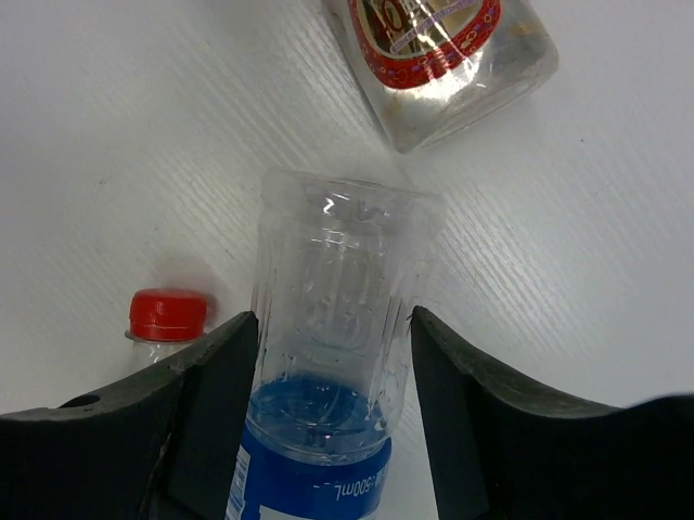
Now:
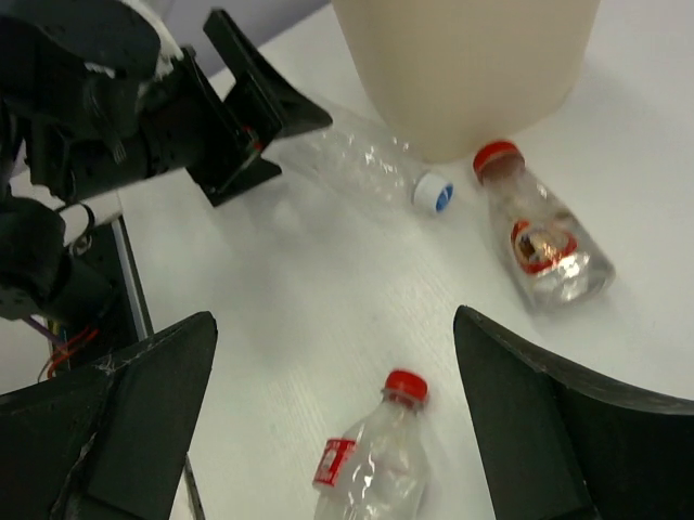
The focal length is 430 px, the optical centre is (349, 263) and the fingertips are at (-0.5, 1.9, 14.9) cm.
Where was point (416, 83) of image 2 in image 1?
out of view
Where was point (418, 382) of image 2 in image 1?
[189, 308]
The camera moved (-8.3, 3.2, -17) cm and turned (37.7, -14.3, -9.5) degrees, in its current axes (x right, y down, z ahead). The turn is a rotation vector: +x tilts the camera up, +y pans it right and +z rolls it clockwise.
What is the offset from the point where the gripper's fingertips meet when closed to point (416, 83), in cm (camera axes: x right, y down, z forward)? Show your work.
In image 1: out of view, so can't triangulate
Estimated depth: about 32.4 cm
Right of the camera = (x - centre x) * depth / focal length = (416 - 349) * 32.4 / 430 = 5.0 cm
Down from the camera = (y - centre y) * depth / focal length = (83 - 263) * 32.4 / 430 = -13.6 cm
Offset = (right, down, depth) - fingertips = (5.0, -13.6, 32.4) - (-0.5, 1.9, 14.9) = (5.5, -15.5, 17.5) cm
Is that point where the fingertips would close? no
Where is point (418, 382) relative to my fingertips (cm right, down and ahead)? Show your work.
In image 1: (189, 308)
Lens distortion: small
Corrected for the turn = (189, 308) rotated by (-37.7, 14.3, 9.5) degrees = (240, 624)
Parallax in y = 624 - 382 = 242 px
Pixels from centre = 624 - 263 = 361 px
Depth = (focal length * move down - pixels from centre * move ahead) / parallax = (430 * 3.2 - 361 * (-17)) / 242 = (1376 - (-6137)) / 242 = 7513 / 242 = 31.0 cm
Right of the camera = (x - centre x) * depth / focal length = (418 - 349) * 31.0 / 430 = 5.0 cm
Down from the camera = (y - centre y) * depth / focal length = (382 - 263) * 31.0 / 430 = 8.6 cm
Offset = (right, down, depth) - fingertips = (5.0, 8.6, 31.0) - (-0.5, 1.9, 14.9) = (5.5, 6.7, 16.1) cm
Is that point where the fingertips would close? no
